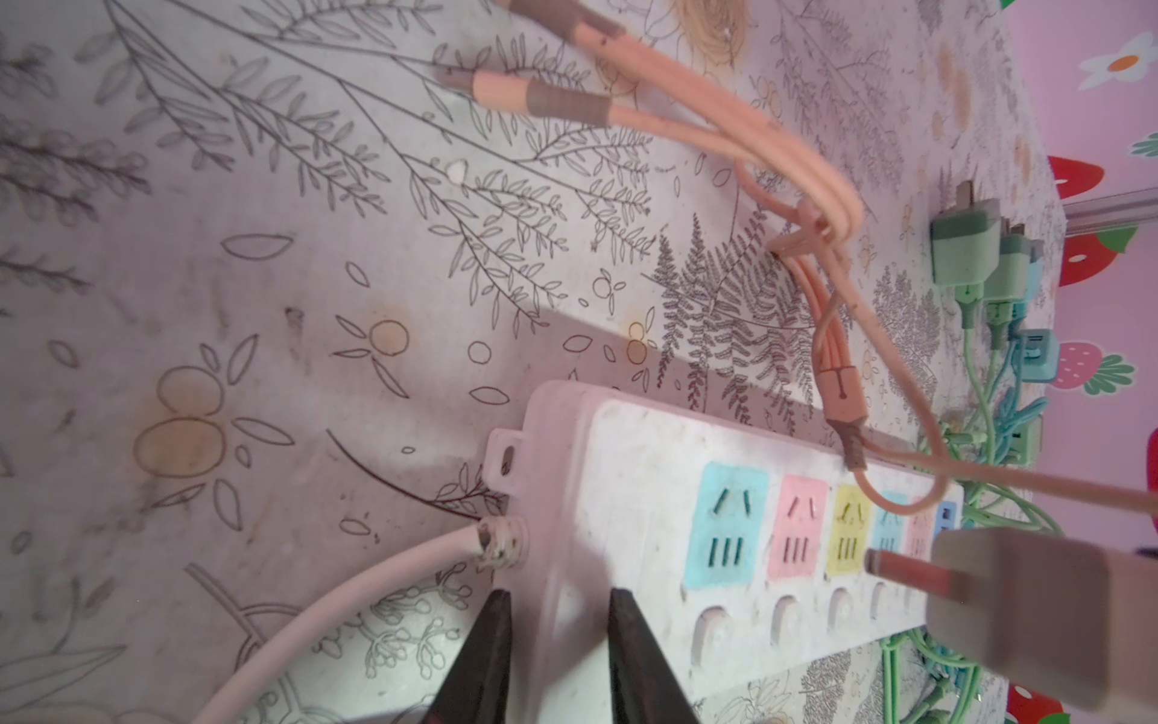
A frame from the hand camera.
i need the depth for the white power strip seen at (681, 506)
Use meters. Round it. 0.11 m.
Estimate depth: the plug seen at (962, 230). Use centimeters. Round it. 27 cm.
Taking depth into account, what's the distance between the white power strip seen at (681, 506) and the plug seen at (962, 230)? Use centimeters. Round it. 31 cm.
